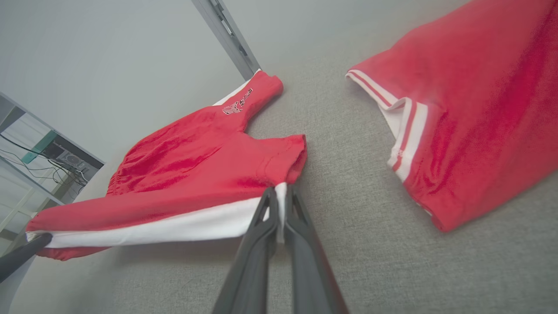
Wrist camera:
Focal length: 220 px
Camera-to-spot at (289, 28) range, in inches? -> 24.9 inches.
Which is nearer to the camera, would you say: the spot at (446, 199) or the spot at (295, 140)? -> The spot at (446, 199) is nearer the lens.
How much distance separates the camera from the spot at (98, 258), in inches? -> The depth is 12.5 inches.
the depth at the spot at (510, 46), in inches? -> About 5.6 inches.
Is the spot at (396, 299) out past 2 inches from the camera? Reply YES or NO. -> YES.
Tell me the distance from the viewpoint to the spot at (464, 95). (in inches) -> Roughly 5.9 inches from the viewpoint.
how far away is the spot at (295, 140) from the spot at (289, 28)
(in inches) -> About 22.7 inches.
